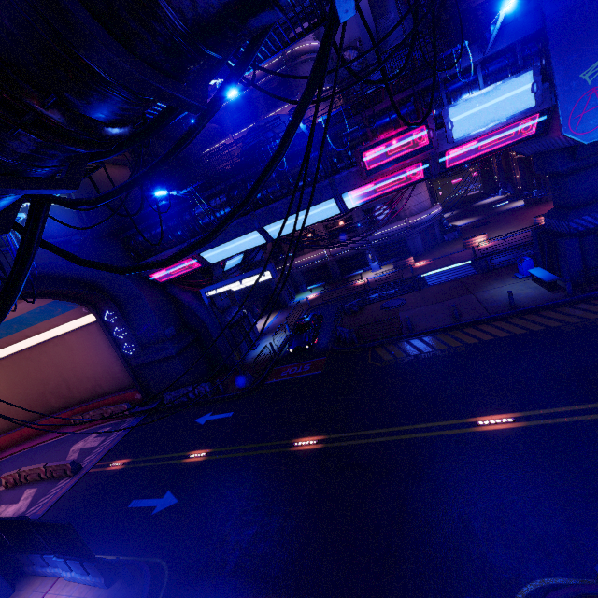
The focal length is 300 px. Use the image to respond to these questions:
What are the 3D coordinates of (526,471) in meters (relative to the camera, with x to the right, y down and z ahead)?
(6.68, 5.06, 8.78)

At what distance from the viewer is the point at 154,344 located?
893 inches

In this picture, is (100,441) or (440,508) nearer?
(440,508)

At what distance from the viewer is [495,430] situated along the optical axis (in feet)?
34.2

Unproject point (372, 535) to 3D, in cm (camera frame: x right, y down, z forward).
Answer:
(214, 691, 873)

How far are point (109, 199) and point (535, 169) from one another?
2263cm

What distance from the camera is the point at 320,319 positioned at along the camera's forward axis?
25.3 meters

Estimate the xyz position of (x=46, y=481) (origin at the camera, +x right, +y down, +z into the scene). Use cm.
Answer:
(-1611, 1165, 1906)

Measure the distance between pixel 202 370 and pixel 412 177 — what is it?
65.8ft

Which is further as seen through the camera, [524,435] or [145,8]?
[524,435]

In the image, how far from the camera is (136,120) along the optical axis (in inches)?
126

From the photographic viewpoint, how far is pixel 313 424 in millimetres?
14375

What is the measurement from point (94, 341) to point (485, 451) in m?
27.5

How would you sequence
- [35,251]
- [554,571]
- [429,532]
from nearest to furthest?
[35,251] → [554,571] → [429,532]

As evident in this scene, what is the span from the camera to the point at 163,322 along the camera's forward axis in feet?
73.2

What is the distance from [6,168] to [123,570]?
12.6 m

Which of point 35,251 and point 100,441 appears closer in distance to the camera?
point 35,251

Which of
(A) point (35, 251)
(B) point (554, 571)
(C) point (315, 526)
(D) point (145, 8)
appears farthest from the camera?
(C) point (315, 526)

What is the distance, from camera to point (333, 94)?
3.11 m

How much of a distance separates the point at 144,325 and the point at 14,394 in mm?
16043

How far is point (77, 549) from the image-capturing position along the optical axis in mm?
10219

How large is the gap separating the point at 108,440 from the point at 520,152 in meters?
32.9

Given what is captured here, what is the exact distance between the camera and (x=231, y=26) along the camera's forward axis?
2203 mm
